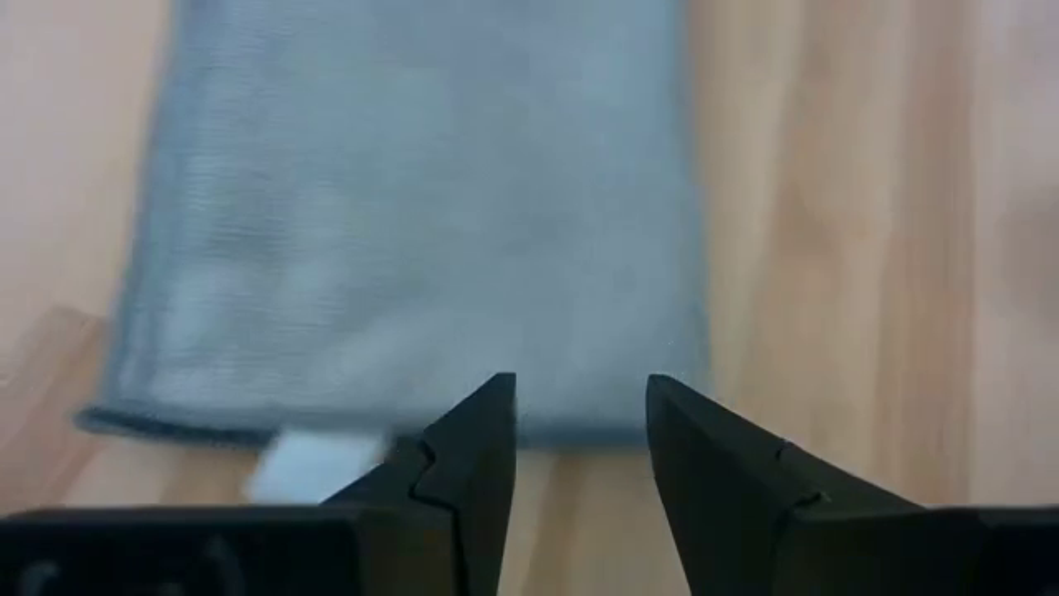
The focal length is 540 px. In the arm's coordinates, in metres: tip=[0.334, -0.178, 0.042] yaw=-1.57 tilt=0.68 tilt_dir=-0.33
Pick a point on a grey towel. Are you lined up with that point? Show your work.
Grey towel: at (421, 221)
Going straight down, the gripper lands at: (542, 411)
Gap right in the picture ≈ -0.033 m
Gap up in the picture ≈ 0.050 m
Picture right, in the arm's axes = (cos(yaw), sin(yaw)) = (cos(-1.57), sin(-1.57)) = (0.001, -1.000)
Picture up, in the arm's axes = (-sin(yaw), cos(yaw)) = (1.000, 0.001)
Move = gap right × picture right + gap up × picture up = -0.033 × (0.001, -1.000) + 0.050 × (1.000, 0.001) = (0.050, 0.033) m
New position = tip + move = (0.334, -0.178) + (0.050, 0.033) = (0.384, -0.145) m
Length of the move = √(0.050² + 0.033²) = 0.060 m
Lined up (within 0.02 m)? 0.060 ≥ 0.02, so no
